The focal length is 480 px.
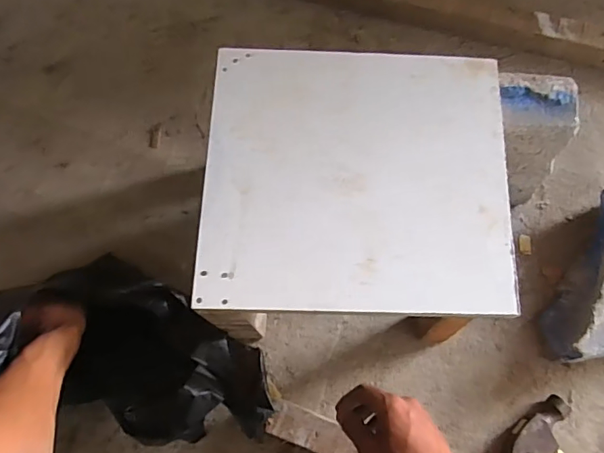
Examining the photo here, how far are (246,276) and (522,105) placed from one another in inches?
13.32

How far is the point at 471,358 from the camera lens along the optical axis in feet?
2.00

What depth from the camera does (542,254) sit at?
65.6cm

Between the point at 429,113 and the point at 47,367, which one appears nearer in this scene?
the point at 47,367

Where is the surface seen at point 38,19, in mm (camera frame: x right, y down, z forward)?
(-415, -327, 833)

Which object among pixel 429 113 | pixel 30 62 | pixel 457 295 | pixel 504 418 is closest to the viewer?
pixel 457 295

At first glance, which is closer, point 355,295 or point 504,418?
point 355,295

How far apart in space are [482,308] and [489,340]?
22.8cm

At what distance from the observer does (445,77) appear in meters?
0.51

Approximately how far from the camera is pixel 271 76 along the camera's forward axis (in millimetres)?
512

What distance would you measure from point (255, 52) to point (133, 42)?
366mm

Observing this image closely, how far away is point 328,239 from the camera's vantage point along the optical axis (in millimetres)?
447

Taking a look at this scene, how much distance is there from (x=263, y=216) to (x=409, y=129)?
0.17 m

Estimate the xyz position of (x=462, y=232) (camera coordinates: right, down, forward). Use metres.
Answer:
(0.151, 0.006, 0.441)

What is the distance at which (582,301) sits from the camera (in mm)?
573

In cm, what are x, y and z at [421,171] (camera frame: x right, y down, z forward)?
(11.7, -5.3, 46.5)

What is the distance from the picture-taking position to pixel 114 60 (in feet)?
2.60

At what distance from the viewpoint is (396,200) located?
0.45m

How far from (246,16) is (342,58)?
368 millimetres

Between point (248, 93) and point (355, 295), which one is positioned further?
point (248, 93)

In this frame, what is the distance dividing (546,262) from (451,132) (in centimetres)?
29.8

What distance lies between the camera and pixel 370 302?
0.42m

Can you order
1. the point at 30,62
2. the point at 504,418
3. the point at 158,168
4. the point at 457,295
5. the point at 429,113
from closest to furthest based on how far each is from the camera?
1. the point at 457,295
2. the point at 429,113
3. the point at 504,418
4. the point at 158,168
5. the point at 30,62
